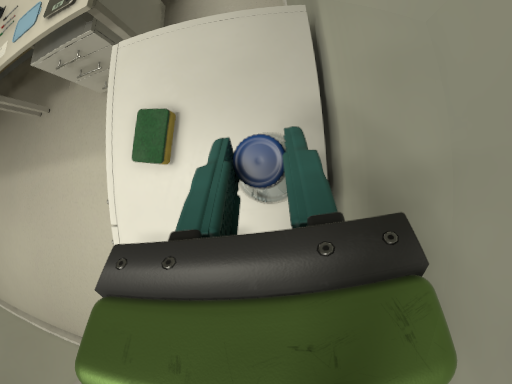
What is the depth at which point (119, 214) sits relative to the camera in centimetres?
44.4

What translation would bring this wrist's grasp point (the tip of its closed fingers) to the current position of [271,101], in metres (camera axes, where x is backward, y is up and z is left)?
(-0.244, 0.125, -0.023)

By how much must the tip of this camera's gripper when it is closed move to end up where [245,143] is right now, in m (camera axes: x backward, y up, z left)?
(0.014, 0.003, 0.009)

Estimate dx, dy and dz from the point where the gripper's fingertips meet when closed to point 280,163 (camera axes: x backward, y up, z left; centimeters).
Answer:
(1.6, -0.9, -1.1)

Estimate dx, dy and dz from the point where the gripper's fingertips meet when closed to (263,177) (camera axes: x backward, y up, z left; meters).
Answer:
(0.014, -0.016, -0.001)

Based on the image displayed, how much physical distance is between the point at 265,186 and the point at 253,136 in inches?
1.12

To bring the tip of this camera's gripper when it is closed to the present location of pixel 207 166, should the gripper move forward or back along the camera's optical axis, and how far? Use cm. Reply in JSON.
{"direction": "back", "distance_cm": 3.0}

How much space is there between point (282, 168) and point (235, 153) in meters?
0.03

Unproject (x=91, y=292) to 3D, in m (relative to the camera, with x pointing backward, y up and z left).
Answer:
(-1.400, -0.705, 1.154)

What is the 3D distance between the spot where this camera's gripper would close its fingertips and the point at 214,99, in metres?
0.30

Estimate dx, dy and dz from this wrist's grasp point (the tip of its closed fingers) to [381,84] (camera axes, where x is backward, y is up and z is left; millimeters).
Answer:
(-21, 62, -98)

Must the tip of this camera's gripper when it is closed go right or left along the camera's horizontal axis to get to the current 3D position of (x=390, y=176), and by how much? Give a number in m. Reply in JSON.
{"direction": "right", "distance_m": 0.104}

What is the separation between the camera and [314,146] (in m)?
0.39

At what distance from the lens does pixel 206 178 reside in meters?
0.11

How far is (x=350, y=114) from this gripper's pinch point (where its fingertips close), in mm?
184

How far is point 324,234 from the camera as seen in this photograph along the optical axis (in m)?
0.06

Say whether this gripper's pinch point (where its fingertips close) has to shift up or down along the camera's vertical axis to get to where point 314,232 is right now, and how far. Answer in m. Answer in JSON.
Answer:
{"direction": "down", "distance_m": 0.035}

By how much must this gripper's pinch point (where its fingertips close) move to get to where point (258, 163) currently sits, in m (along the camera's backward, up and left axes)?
(0.014, -0.009, 0.001)

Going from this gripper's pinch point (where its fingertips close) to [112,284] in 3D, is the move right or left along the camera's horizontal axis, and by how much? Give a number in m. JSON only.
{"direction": "left", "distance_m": 0.045}

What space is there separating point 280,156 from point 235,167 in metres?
0.03
